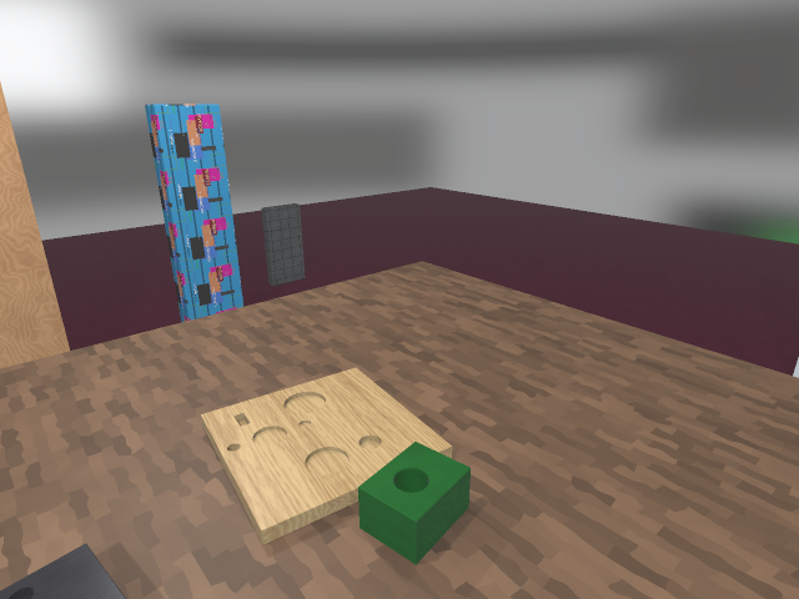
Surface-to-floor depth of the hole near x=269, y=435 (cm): 0.5
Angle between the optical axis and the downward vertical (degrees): 69
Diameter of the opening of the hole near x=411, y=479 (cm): 3.0
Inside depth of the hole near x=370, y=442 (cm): 0.7
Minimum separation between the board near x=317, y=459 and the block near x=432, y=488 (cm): 0.4
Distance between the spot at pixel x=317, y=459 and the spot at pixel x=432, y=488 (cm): 13.9
